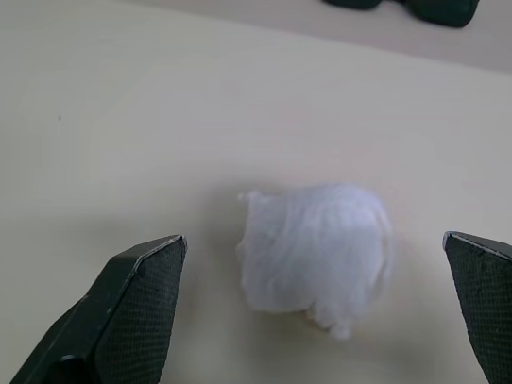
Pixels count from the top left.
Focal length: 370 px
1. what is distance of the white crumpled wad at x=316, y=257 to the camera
11.2 centimetres
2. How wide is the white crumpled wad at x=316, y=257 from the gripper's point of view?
4.7 centimetres
